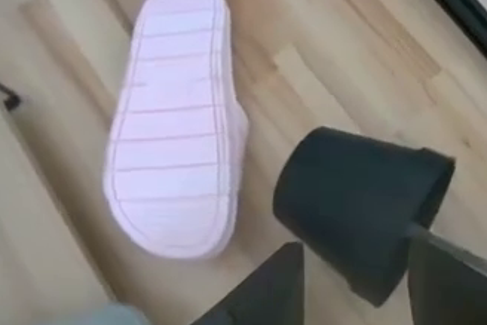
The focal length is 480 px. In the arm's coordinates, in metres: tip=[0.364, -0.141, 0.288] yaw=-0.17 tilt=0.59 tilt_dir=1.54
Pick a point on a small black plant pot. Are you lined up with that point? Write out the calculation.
Small black plant pot: at (361, 187)
Going straight down, the gripper lands at: (362, 277)
Error right in the picture ≈ 0.001 m
Error up in the picture ≈ 0.056 m
Picture right, in the arm's axes = (cos(yaw), sin(yaw)) = (cos(-0.17), sin(-0.17)) = (0.986, -0.169)
Picture up, in the arm's axes = (-sin(yaw), cos(yaw)) = (0.169, 0.986)
Move = error right × picture right + error up × picture up = 0.001 × (0.986, -0.169) + 0.056 × (0.169, 0.986) = (0.010, 0.055) m
Goal = tip + move = (0.364, -0.141) + (0.010, 0.055) = (0.374, -0.086) m
Distance to move = √(0.010² + 0.055²) = 0.056 m
Lined up (within 0.02 m)? 0.056 ≥ 0.02, so no
